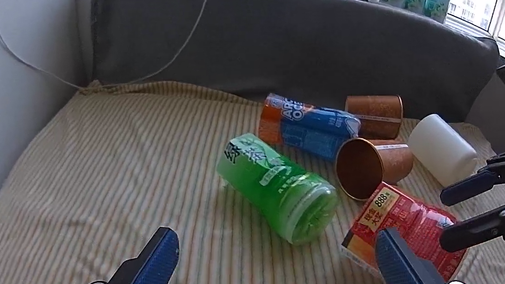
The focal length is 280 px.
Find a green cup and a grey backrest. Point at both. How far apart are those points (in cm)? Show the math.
Green cup: pixel (278, 188), depth: about 23.9 cm
Grey backrest: pixel (283, 41), depth: about 44.9 cm
Offset across the image: about 21.7 cm
Depth offset = 44.9 - 23.9 = 21.0 cm
Straight-line distance = sqrt(offset across the image^2 + depth offset^2) = sqrt(21.7^2 + 21.0^2) = 30.2 cm
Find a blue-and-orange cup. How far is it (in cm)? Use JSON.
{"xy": [308, 126], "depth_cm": 33.8}
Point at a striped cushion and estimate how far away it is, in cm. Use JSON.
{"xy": [98, 179], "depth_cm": 28.1}
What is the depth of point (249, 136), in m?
0.298
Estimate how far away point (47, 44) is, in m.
0.337
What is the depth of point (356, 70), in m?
0.487
